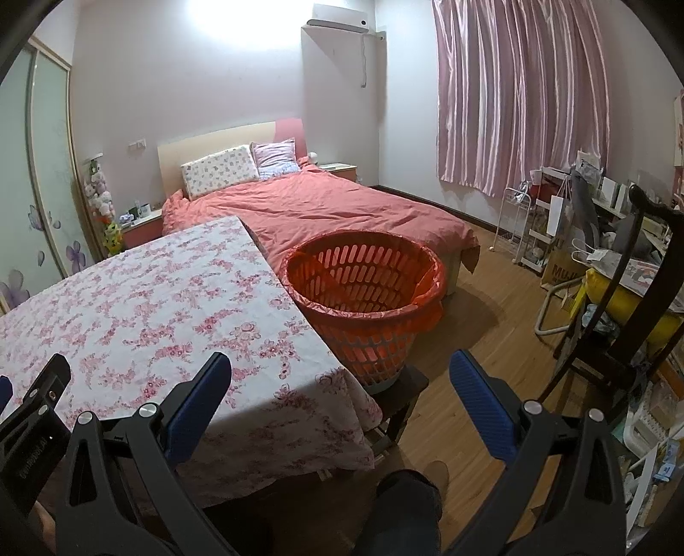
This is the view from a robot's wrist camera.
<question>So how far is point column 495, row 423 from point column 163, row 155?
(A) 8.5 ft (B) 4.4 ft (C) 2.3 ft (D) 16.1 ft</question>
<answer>A</answer>
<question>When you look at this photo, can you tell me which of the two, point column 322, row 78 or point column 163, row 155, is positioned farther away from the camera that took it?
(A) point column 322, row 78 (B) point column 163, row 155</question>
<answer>A</answer>
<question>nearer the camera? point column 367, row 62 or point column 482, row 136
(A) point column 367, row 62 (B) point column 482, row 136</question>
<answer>B</answer>
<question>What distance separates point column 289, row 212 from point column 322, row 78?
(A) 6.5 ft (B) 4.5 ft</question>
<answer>A</answer>
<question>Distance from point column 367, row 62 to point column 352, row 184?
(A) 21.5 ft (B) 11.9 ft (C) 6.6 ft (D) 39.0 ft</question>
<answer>C</answer>
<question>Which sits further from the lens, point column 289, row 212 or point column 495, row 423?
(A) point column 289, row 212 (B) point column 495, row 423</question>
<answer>A</answer>
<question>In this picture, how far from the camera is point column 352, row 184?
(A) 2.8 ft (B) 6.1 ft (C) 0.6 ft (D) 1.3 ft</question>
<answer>B</answer>
